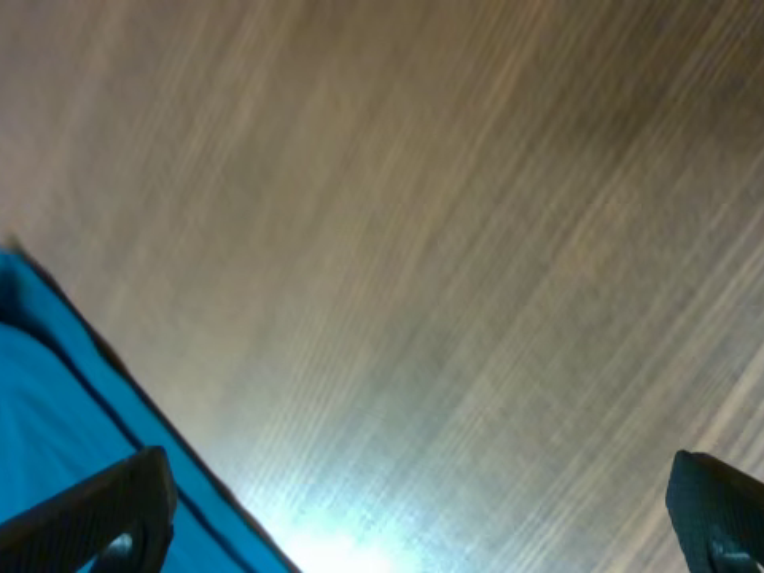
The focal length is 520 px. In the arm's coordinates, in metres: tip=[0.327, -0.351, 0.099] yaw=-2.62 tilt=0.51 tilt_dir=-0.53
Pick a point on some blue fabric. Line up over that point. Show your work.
Blue fabric: pixel (40, 414)
Where the gripper would land: (508, 377)
Error right in the image: about -0.247 m
Error up in the image: about -0.033 m
Image right, in the arm's axes = (cos(yaw), sin(yaw)) = (cos(-2.62), sin(-2.62)) = (-0.867, -0.498)
Image up, in the arm's axes = (-sin(yaw), cos(yaw)) = (0.498, -0.867)
Move = error right * image right + error up * image up = -0.247 * (-0.867, -0.498) + (-0.033) * (0.498, -0.867) = (0.198, 0.152) m
New position = tip + move = (0.327, -0.351) + (0.198, 0.152) = (0.525, -0.199) m
Distance to move = sqrt(0.198^2 + 0.152^2) = 0.250 m
Lined up before the move (within 0.02 m)? 0.250 >= 0.02, so no
